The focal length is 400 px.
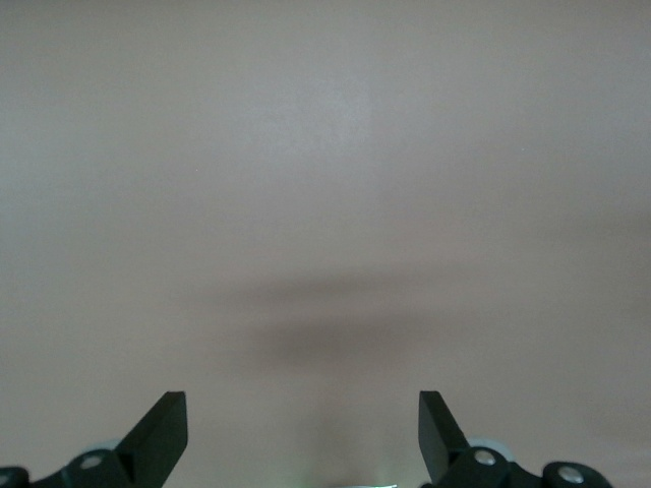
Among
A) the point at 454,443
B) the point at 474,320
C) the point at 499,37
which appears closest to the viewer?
the point at 454,443

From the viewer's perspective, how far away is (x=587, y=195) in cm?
57.7

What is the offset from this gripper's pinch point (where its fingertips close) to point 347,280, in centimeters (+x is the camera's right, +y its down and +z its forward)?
(3.9, -1.4, 44.0)

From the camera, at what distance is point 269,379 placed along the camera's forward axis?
634mm

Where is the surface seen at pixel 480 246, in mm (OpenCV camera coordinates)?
(229, -3, 593)

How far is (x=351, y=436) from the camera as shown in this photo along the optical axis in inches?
25.54

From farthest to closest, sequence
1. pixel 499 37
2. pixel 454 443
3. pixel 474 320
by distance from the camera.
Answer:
pixel 474 320 → pixel 499 37 → pixel 454 443

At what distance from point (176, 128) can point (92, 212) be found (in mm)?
184

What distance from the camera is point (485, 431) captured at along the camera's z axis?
2.108 feet

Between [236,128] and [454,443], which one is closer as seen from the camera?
[454,443]

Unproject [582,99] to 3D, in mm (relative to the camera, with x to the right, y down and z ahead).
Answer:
(361, -212, 555)

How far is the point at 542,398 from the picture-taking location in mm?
631

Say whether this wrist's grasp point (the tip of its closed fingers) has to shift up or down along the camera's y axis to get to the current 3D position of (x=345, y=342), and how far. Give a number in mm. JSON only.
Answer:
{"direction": "down", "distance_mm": 85}

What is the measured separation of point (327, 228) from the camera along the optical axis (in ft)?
1.94

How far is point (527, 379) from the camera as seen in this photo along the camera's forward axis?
626mm

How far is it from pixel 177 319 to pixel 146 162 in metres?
0.24

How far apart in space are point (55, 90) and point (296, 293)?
1.499 ft

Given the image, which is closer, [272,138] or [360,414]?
[272,138]

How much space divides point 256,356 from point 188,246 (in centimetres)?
20.3

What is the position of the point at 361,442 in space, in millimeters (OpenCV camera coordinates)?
(55, 322, 650)

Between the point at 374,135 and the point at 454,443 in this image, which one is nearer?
the point at 454,443

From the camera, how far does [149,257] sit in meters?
0.60

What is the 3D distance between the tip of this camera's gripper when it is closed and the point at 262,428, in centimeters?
54.8

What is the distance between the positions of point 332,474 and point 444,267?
1.297 feet

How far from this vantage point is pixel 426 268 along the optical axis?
0.60 m

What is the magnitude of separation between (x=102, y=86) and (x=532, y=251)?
67.7cm

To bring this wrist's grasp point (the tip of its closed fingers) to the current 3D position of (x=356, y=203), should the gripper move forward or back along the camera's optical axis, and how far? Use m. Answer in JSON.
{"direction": "forward", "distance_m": 0.421}
